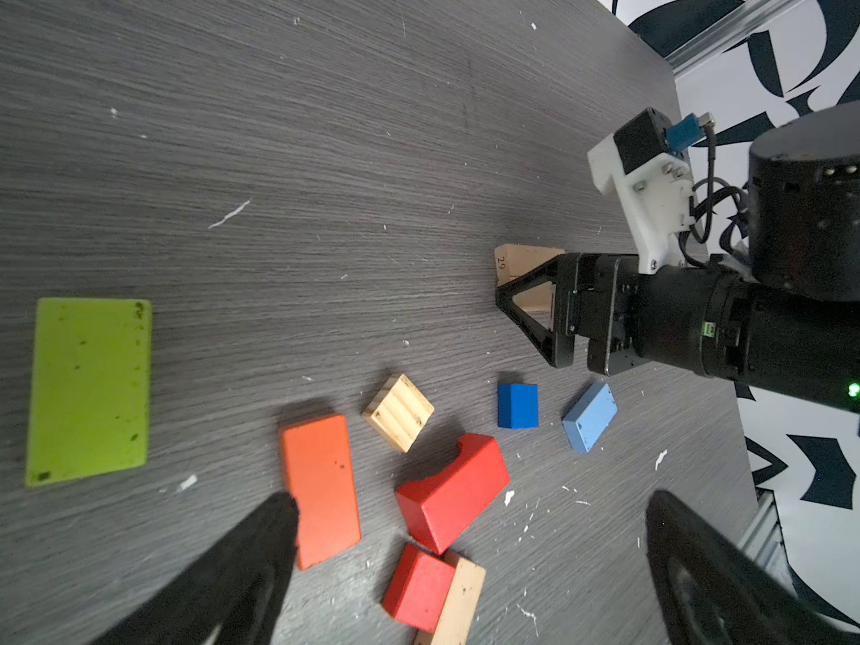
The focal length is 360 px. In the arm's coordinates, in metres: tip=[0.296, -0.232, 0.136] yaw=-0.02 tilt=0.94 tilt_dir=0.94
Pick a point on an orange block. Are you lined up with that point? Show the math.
Orange block: at (312, 444)
Where the gripper would land if lowered vertically: (327, 467)
Offset right in the image ~ -0.008 m
Offset up in the image ~ 0.010 m
Image right, in the arm's axes = (cos(yaw), sin(yaw)) = (cos(-0.02), sin(-0.02)) = (1.000, -0.020)
Image up, in the arm's axes = (-sin(yaw), cos(yaw)) = (0.020, 1.000)
Move = offset right * image right + offset up * image up = -0.008 * (1.000, -0.020) + 0.010 * (0.020, 1.000) = (-0.008, 0.010) m
Goal = tip + move = (0.296, -0.232) + (-0.008, 0.010) = (0.288, -0.222) m
Distance to move = sqrt((-0.008)**2 + 0.010**2) = 0.013 m
Lined up (within 0.02 m)? 0.013 < 0.02, so yes
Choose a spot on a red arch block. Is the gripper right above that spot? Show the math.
Red arch block: at (445, 500)
Where the gripper would land if lowered vertically: (327, 467)
Offset right in the image ~ 0.060 m
Offset up in the image ~ -0.020 m
Image right, in the arm's axes = (cos(yaw), sin(yaw)) = (cos(-0.02), sin(-0.02)) = (1.000, -0.020)
Image up, in the arm's axes = (-sin(yaw), cos(yaw)) = (0.020, 1.000)
Move = offset right * image right + offset up * image up = 0.060 * (1.000, -0.020) + (-0.020) * (0.020, 1.000) = (0.060, -0.021) m
Goal = tip + move = (0.296, -0.232) + (0.060, -0.021) = (0.356, -0.253) m
Distance to move = sqrt(0.060**2 + (-0.021)**2) = 0.064 m
Lined up (within 0.02 m)? 0.064 >= 0.02, so no
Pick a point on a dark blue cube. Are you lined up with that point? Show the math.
Dark blue cube: at (516, 395)
Where the gripper would land if lowered vertically: (327, 467)
Offset right in the image ~ 0.131 m
Offset up in the image ~ 0.034 m
Image right, in the arm's axes = (cos(yaw), sin(yaw)) = (cos(-0.02), sin(-0.02)) = (1.000, -0.020)
Image up, in the arm's axes = (-sin(yaw), cos(yaw)) = (0.020, 1.000)
Move = offset right * image right + offset up * image up = 0.131 * (1.000, -0.020) + 0.034 * (0.020, 1.000) = (0.132, 0.031) m
Goal = tip + move = (0.296, -0.232) + (0.132, 0.031) = (0.428, -0.201) m
Distance to move = sqrt(0.132**2 + 0.031**2) = 0.136 m
Lined up (within 0.02 m)? 0.136 >= 0.02, so no
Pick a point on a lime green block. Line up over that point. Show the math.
Lime green block: at (90, 370)
Where the gripper would land if lowered vertically: (327, 467)
Offset right in the image ~ -0.089 m
Offset up in the image ~ 0.039 m
Image right, in the arm's axes = (cos(yaw), sin(yaw)) = (cos(-0.02), sin(-0.02)) = (1.000, -0.020)
Image up, in the arm's axes = (-sin(yaw), cos(yaw)) = (0.020, 1.000)
Move = offset right * image right + offset up * image up = -0.089 * (1.000, -0.020) + 0.039 * (0.020, 1.000) = (-0.088, 0.041) m
Goal = tip + move = (0.296, -0.232) + (-0.088, 0.041) = (0.208, -0.191) m
Distance to move = sqrt((-0.088)**2 + 0.041**2) = 0.097 m
Lined up before moving (within 0.02 m)? 0.097 >= 0.02, so no
